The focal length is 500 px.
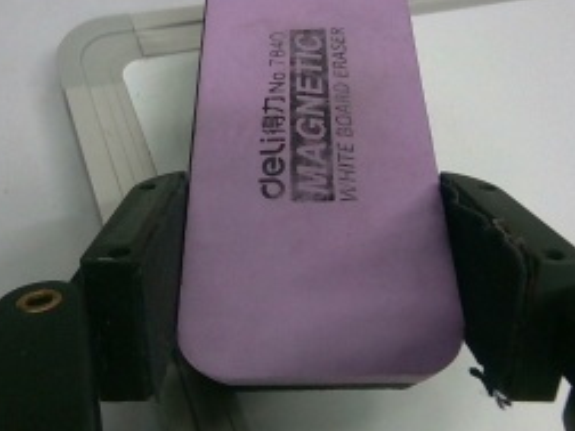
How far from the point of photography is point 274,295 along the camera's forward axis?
84 millimetres

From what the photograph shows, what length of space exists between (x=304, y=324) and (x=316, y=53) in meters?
0.056

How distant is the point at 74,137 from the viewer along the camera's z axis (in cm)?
14.1

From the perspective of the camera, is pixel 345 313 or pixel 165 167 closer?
pixel 345 313

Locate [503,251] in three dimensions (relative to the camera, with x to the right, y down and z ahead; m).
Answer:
(0.032, 0.005, 0.076)

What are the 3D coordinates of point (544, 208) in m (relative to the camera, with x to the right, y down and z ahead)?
(0.080, -0.002, 0.159)

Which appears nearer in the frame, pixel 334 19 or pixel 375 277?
pixel 375 277

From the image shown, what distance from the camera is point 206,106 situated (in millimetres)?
97

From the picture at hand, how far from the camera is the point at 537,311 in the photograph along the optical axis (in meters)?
0.072

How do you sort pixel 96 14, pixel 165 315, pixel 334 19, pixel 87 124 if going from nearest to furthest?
pixel 165 315 → pixel 334 19 → pixel 87 124 → pixel 96 14

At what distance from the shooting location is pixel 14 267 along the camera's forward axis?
122 mm

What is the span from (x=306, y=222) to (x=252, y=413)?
5.1 centimetres

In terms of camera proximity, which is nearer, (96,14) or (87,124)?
(87,124)

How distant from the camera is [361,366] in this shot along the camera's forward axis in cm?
8.3

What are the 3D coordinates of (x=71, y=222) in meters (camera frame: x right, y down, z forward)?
(-0.058, 0.002, 0.130)

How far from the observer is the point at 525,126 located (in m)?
0.173

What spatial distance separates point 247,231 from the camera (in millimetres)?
88

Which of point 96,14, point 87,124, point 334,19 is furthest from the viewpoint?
point 96,14

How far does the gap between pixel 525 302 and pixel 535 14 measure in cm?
17.3

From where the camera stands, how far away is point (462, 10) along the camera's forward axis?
192 mm

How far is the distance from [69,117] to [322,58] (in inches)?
3.08

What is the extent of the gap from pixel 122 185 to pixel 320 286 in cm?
6.6

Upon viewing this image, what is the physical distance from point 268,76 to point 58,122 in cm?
7.6
